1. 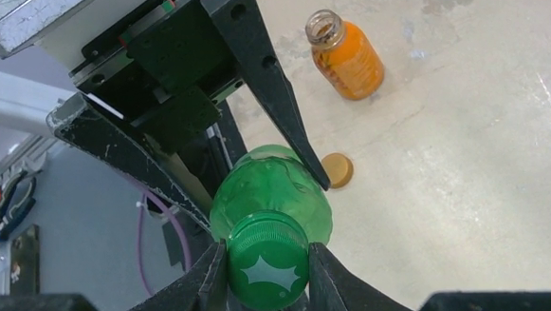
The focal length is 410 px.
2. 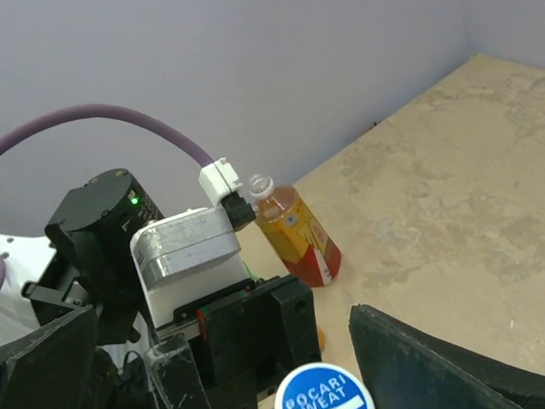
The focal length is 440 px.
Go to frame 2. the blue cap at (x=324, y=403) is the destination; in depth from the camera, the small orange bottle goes closer
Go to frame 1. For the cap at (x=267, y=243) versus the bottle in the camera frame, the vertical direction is down.
